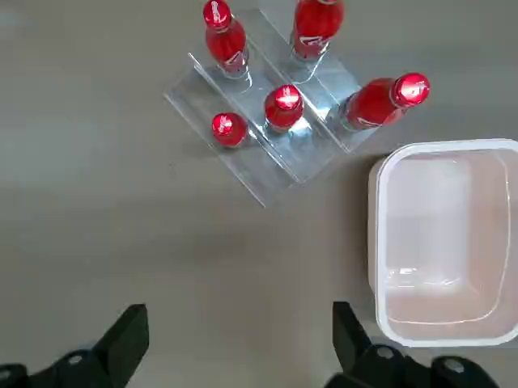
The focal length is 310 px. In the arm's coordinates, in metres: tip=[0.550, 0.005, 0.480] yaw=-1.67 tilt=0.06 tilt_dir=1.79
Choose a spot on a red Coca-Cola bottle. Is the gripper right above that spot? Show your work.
Red Coca-Cola bottle: pixel (319, 18)
Where the gripper would land: (269, 191)
Gap right in the image ≈ 0.060 m
Gap up in the image ≈ 0.210 m
Image right, in the arm's axes = (cos(yaw), sin(yaw)) = (cos(-1.67), sin(-1.67)) = (-0.099, -0.995)
Image up, in the arm's axes = (-sin(yaw), cos(yaw)) = (0.995, -0.099)
Move = gap right · image right + gap up · image up = 0.060 · (-0.099, -0.995) + 0.210 · (0.995, -0.099) = (0.203, -0.080) m
Goal = tip + move = (0.550, 0.005) + (0.203, -0.080) = (0.753, -0.075) m
Distance to move = √(0.203² + (-0.080)²) = 0.218 m
Lined up (within 0.02 m)? 0.218 ≥ 0.02, so no
